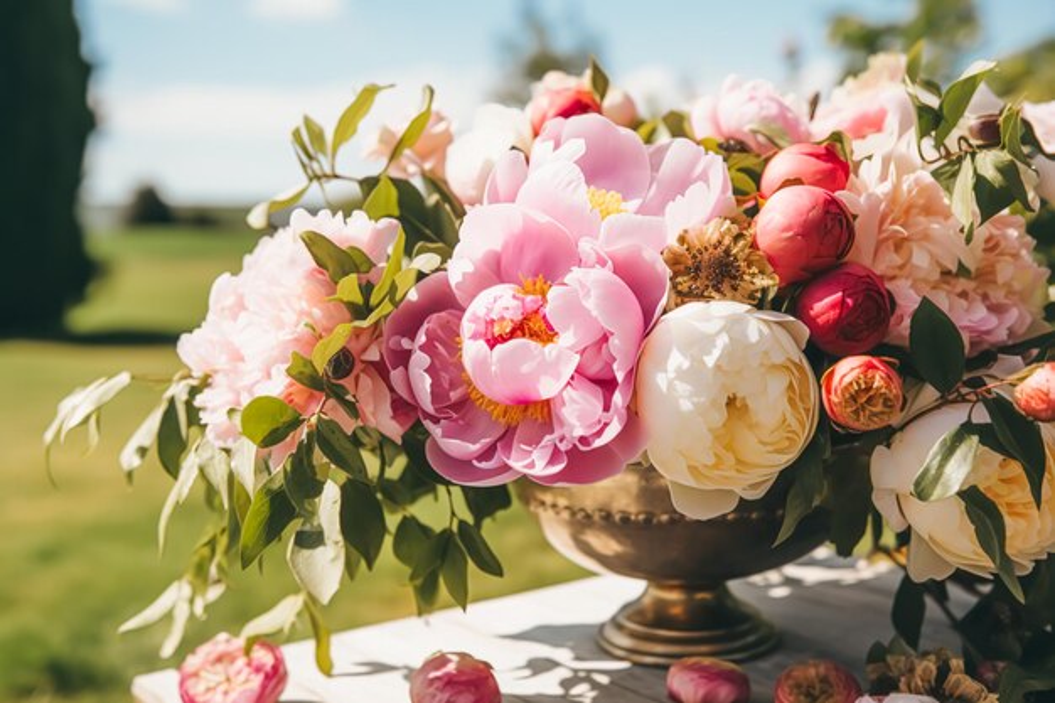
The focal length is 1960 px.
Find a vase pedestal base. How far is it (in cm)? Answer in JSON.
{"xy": [686, 626], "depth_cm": 148.7}
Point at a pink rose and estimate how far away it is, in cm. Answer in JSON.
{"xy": [750, 115], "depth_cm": 138.2}
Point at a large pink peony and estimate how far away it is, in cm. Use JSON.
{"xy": [533, 336], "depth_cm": 121.9}
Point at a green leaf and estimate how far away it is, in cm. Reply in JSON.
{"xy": [991, 535], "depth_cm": 117.0}
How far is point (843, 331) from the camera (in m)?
1.216
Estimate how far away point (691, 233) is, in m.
1.235
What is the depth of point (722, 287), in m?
1.219
